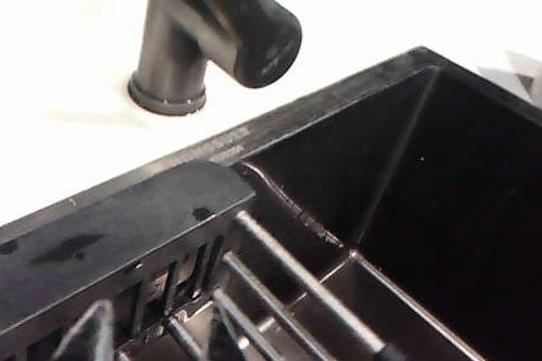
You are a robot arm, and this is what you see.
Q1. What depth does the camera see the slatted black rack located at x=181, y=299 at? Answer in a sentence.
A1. Looking through the camera, the slatted black rack located at x=181, y=299 is about 12 inches away.

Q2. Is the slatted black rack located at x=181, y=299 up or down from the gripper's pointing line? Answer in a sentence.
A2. In gripper coordinates, pointing straight at the slatted black rack located at x=181, y=299 requires the gripper to move down.

